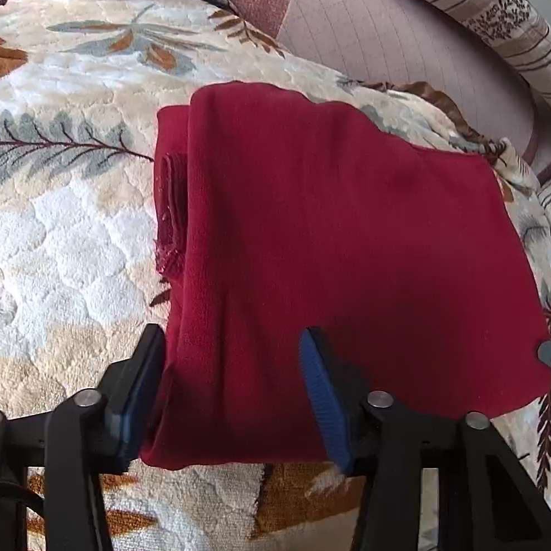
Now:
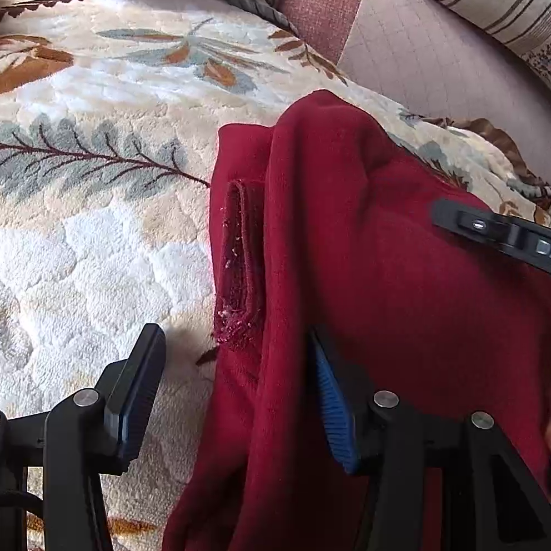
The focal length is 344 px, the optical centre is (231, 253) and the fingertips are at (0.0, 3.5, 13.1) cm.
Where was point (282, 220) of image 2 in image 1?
[204, 185]
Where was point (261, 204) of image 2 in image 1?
[185, 171]
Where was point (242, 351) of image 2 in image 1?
[173, 278]
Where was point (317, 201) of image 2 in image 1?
[235, 168]
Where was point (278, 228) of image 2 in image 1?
[201, 192]
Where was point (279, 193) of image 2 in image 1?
[201, 165]
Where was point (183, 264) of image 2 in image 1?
[133, 226]
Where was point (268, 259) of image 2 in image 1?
[194, 216]
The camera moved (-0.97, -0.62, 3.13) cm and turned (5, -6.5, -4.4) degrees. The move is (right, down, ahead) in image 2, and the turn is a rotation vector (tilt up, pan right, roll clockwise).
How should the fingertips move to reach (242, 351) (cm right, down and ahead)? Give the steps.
Same point in image 1: (173, 278)
Lens distortion: too large to triangulate
Estimated depth ~ 11.1 cm
Right of the camera = (x - centre x) * depth / focal length = (242 - 231) * 11.1 / 344 = 0.4 cm
Down from the camera = (y - centre y) * depth / focal length = (351 - 253) * 11.1 / 344 = 3.2 cm
From the fingertips = (right, down, depth) - fingertips = (0.4, 3.2, 11.1) - (0.0, 3.5, 13.1) = (0.4, -0.3, -2.0) cm
If I closed now, would that point be between the fingertips? yes
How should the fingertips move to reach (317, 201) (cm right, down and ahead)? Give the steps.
Same point in image 1: (235, 168)
Lens distortion: small
Without the rotation = (235, 168) rotated by (-5, 6.5, 4.4) degrees = (279, 201)
Parallax in x = 279 - 317 = -38 px
Pixels from centre = 279 - 231 = 48 px
Depth = (focal length * move right - pixels from centre * move ahead) / parallax = (344 * (-0.97) - 48 * 3.13) / (-38) = (-333.68 - 150.24) / (-38) = -483.92 / (-38) = 12.7 cm
Right of the camera = (x - centre x) * depth / focal length = (317 - 231) * 12.7 / 344 = 3.2 cm
Down from the camera = (y - centre y) * depth / focal length = (201 - 253) * 12.7 / 344 = -1.9 cm
From the fingertips = (right, down, depth) - fingertips = (3.2, -1.9, 12.7) - (0.0, 3.5, 13.1) = (3.2, -5.4, -0.4) cm
If I closed now, would that point be between the fingertips? no
